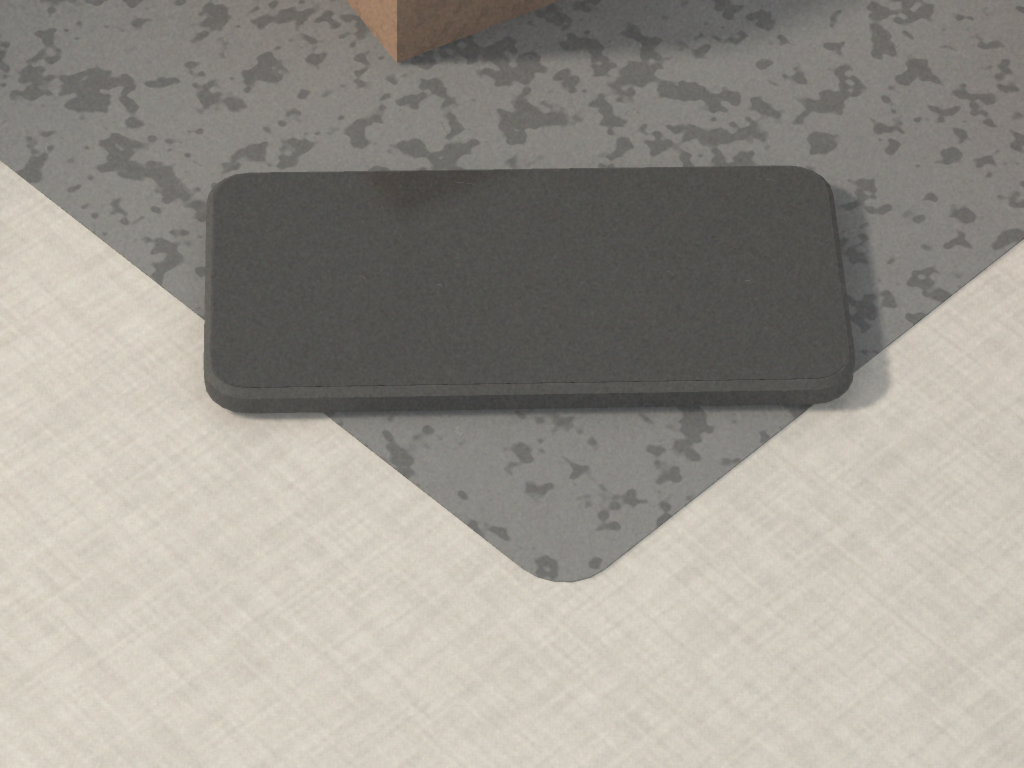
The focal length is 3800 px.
<question>Tell me the distance from the camera to pixel 726,259.</question>
<answer>0.889 meters</answer>
<question>I want to know how far the phone at 524,289 is from the camera.</question>
<answer>0.881 meters</answer>
<question>Please report the distance between the lens and pixel 223,364.</question>
<answer>0.864 meters</answer>
<question>Is pixel 880,746 at less than 2 meters from the camera? True or false?</question>
<answer>True</answer>
<question>Compute the depth of pixel 492,209 in camera coordinates.</question>
<answer>0.898 meters</answer>
<question>Pixel 954,746 is how far from the camera?</question>
<answer>0.808 meters</answer>
<question>What's the length of the vector from the phone at 524,289 to pixel 276,258?</question>
<answer>0.058 meters</answer>
<question>What depth does the camera see pixel 230,62 at?</question>
<answer>0.942 meters</answer>
